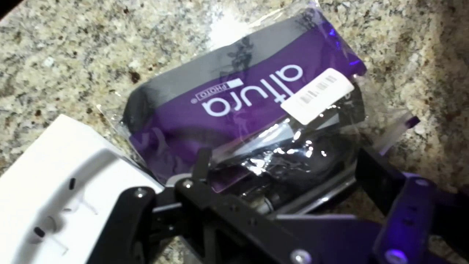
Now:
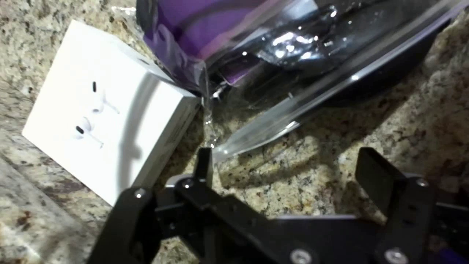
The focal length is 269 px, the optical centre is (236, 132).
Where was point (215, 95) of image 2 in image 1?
hidden
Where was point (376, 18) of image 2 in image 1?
[335, 153]
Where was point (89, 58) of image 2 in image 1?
[72, 153]
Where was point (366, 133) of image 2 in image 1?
hidden
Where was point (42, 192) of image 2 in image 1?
out of view
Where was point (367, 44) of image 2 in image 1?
[331, 172]
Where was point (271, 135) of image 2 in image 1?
hidden
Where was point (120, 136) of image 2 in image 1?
[92, 240]
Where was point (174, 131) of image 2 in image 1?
hidden
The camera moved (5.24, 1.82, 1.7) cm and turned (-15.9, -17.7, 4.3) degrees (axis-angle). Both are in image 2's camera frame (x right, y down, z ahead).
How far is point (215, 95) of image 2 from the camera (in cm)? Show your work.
Same point in image 1: hidden, so can't triangulate
Estimated depth ≈ 18.9 cm
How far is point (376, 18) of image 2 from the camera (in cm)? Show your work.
Same point in image 1: (335, 153)
Lens distortion: small
Without the rotation = (335, 153) rotated by (15.9, 17.7, -4.3) degrees = (448, 61)
Parallax in x = 448 − 376 = 72 px
Pixels from centre = 448 − 236 = 212 px
Depth = (focal length × move right − pixels from centre × move ahead) / parallax = (269 × 5.24 − 212 × 1.7) / 72 = (1409.56 − 360.4) / 72 = 1049.16 / 72 = 14.6 cm
